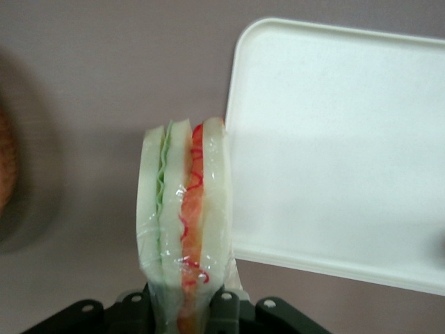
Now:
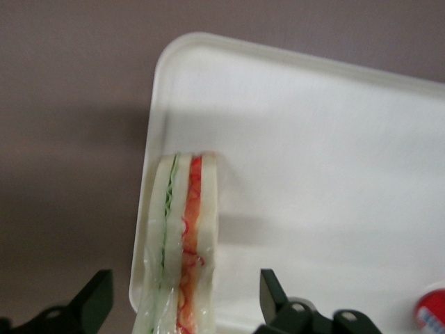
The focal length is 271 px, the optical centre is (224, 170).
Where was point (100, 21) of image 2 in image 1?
[194, 15]
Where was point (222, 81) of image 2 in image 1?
[285, 53]
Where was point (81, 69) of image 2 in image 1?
[178, 52]
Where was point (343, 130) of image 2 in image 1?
[381, 84]
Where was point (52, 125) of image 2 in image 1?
[156, 96]
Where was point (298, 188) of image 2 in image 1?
[346, 133]
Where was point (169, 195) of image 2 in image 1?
moved
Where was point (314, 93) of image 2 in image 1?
[357, 56]
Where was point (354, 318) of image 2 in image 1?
on the gripper
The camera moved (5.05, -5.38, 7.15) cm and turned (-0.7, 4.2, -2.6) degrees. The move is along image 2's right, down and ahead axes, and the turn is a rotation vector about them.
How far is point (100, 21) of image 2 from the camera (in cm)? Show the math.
In image 1: (194, 15)
Lens distortion: small
With the camera's turn undone = (194, 15) rotated by (0.7, -4.2, 2.6) degrees = (181, 7)
Shift in x = 181 − 100 = 81 px
Pixels from centre = 181 − 224 = -43 px
Depth = (focal length × move right − pixels from centre × move ahead) ÷ shift = (271 × 5.05 − (-43) × 7.15) ÷ 81 = (1368.55 − (-307.45)) ÷ 81 = 1676 ÷ 81 = 20.7 cm
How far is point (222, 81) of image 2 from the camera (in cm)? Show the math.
In image 1: (285, 53)
Lens distortion: small
With the camera's turn undone = (285, 53) rotated by (0.7, -4.2, 2.6) degrees = (270, 53)
Shift in x = 270 − 222 = 48 px
Pixels from centre = 270 − 224 = 46 px
Depth = (focal length × move right − pixels from centre × move ahead) ÷ shift = (271 × 5.05 − 46 × 7.15) ÷ 48 = (1368.55 − 328.9) ÷ 48 = 1039.65 ÷ 48 = 21.7 cm
